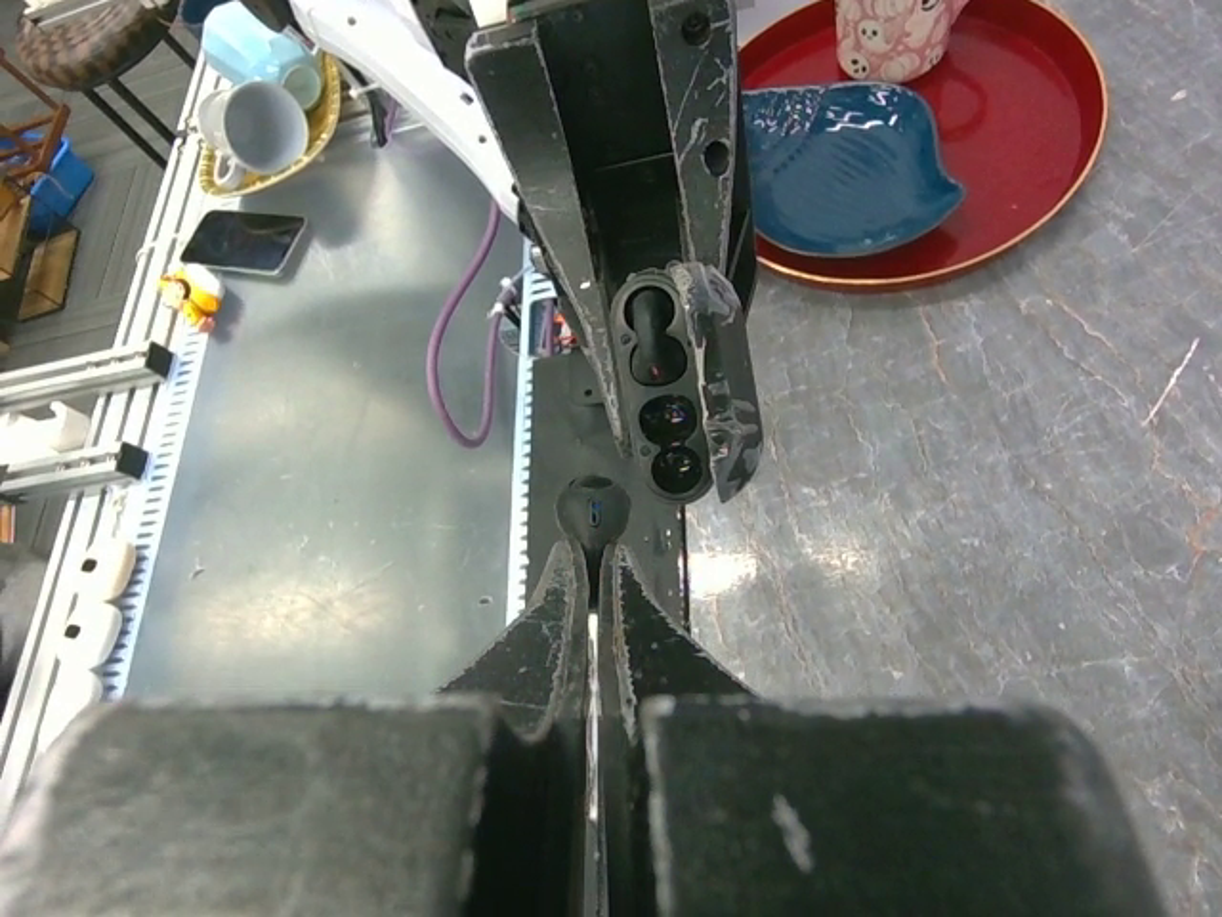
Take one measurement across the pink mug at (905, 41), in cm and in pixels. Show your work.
Actual span ≈ 8.2 cm
Endpoints: (839, 41), (948, 41)
Span in the image = 948 - 839 = 109 px
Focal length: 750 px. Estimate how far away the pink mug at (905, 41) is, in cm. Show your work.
Distance = focal length · actual span / span in the image = 750 · 8.2 / 109 = 56.4 cm
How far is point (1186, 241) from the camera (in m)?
0.490
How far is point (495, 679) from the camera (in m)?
0.084
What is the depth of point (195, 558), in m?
0.635
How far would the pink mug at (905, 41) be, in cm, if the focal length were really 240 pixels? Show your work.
Distance = focal length · actual span / span in the image = 240 · 8.2 / 109 = 18.1 cm
